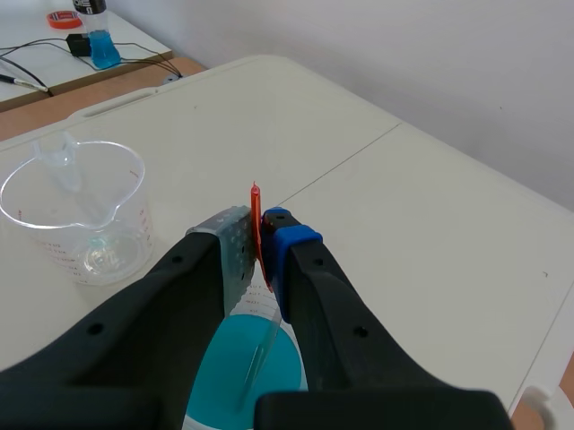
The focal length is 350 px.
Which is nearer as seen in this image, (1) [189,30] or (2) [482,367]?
(2) [482,367]

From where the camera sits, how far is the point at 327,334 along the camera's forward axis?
0.066 m

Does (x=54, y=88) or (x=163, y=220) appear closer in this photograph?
(x=163, y=220)

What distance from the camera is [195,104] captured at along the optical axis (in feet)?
1.536

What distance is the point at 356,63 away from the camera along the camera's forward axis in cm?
64.2

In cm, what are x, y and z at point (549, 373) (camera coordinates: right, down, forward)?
(20.0, 12.5, 26.9)

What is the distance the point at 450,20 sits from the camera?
0.497 m

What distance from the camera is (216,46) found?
0.893 metres

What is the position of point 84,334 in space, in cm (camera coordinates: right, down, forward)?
(-3.7, 2.2, 6.2)

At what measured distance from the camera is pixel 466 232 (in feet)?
1.171

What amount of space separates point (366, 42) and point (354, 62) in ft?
0.143

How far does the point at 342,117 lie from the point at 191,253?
0.419 m

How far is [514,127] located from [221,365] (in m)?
0.522

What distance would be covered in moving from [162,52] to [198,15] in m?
0.181

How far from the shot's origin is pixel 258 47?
2.605 ft

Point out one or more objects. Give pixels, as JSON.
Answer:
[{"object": "orange handle", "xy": [256, 210]}]

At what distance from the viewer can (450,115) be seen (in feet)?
1.871

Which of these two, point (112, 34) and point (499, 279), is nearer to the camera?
point (499, 279)
